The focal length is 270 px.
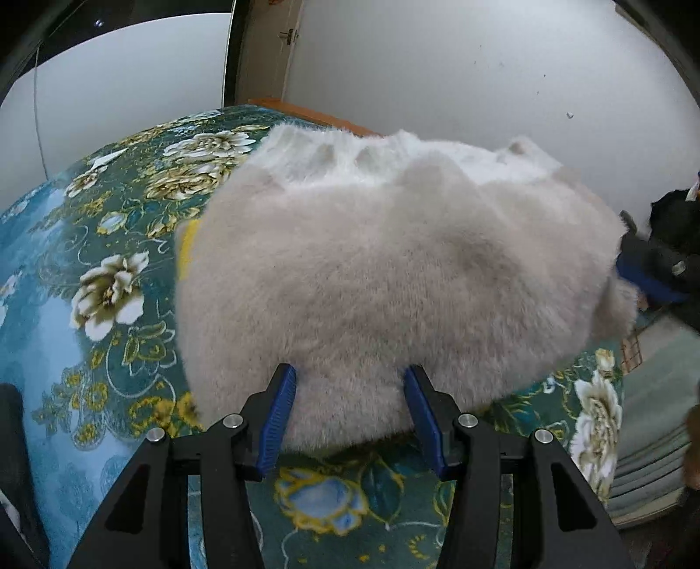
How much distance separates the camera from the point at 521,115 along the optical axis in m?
1.216

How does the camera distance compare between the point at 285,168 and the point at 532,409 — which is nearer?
the point at 285,168

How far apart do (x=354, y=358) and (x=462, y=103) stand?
6.985ft

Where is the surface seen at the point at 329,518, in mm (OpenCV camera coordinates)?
(-17, 204, 189)

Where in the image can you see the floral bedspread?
[88, 307]

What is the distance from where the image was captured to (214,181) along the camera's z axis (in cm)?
48.3

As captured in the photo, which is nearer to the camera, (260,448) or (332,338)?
(260,448)

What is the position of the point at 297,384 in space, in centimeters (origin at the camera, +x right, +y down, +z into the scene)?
(-2.2, 3.6, 11.0)

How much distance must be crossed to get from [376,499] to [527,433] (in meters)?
0.228

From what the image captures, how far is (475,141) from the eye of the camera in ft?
5.166

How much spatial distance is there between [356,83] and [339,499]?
267.4 cm

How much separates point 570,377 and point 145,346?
2.152 feet

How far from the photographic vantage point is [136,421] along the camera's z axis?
198 mm

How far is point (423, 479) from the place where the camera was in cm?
22.6

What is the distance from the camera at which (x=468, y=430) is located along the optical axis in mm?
67

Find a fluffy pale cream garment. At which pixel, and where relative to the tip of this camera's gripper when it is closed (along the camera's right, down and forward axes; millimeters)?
(394, 272), offset (21, -47, -10)

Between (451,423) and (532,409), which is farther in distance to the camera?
(532,409)

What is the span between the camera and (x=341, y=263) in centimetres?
12.2

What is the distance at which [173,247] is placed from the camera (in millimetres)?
351
